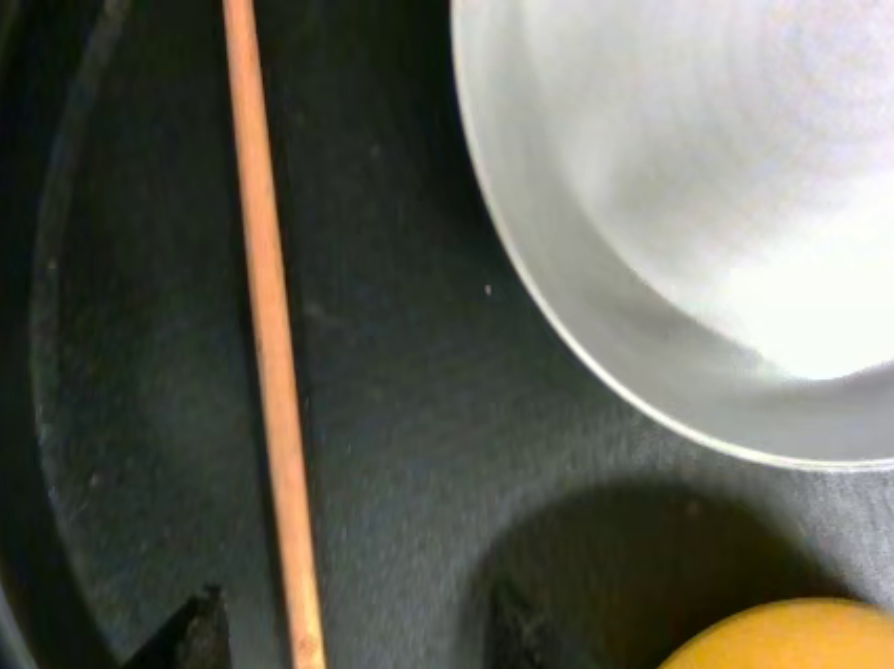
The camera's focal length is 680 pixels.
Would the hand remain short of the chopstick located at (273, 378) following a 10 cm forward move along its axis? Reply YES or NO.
NO

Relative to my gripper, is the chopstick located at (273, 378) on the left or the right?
left

